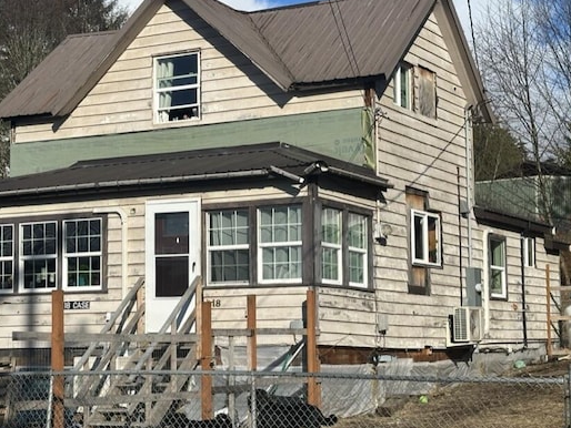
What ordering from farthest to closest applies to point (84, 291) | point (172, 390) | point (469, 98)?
point (469, 98)
point (84, 291)
point (172, 390)

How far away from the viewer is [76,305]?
65.1 ft

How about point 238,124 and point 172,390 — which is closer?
point 172,390

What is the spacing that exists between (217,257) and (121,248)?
1.93 m

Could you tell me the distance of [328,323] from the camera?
18.2 m

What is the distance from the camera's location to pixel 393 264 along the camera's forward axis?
802 inches

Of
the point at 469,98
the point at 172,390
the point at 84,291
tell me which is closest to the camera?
the point at 172,390

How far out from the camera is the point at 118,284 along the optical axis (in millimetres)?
19463

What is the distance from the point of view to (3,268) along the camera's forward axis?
20606mm

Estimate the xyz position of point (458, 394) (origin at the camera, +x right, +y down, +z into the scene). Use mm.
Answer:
(3222, 3367, 20551)

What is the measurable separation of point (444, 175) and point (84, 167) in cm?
733

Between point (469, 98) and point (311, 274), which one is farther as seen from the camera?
point (469, 98)

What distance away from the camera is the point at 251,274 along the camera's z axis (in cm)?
1833

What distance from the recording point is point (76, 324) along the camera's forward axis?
19867mm

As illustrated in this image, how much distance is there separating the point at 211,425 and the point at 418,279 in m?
9.48

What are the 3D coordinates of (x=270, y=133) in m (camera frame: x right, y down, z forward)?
(-0.28, -1.51, 20.73)

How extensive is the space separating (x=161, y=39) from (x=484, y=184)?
81.4 feet

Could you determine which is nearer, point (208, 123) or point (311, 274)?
point (311, 274)

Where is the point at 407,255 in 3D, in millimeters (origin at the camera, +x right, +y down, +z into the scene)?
(2307, 790, 20929)

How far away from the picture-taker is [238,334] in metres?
17.1

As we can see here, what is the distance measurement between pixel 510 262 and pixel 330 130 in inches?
277

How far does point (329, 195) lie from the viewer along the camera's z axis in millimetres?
18419

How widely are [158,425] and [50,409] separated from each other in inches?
181
